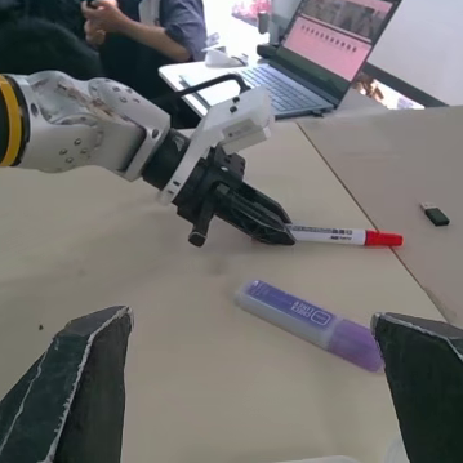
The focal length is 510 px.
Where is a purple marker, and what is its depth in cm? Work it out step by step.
Position in the image: (314, 324)
Edge pixels: (305, 338), (320, 308)
Span in pixels = √((320 - 305)² + (338 - 308)²) = 34 px
Actual span ≈ 2.3 cm
Distance from the camera = focal length · actual span / span in pixels = 510 · 2.3 / 34 = 34.5 cm
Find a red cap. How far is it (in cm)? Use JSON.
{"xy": [377, 237], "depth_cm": 42.6}
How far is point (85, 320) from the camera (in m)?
0.086
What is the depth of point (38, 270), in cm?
39.9
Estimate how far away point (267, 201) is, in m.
0.421
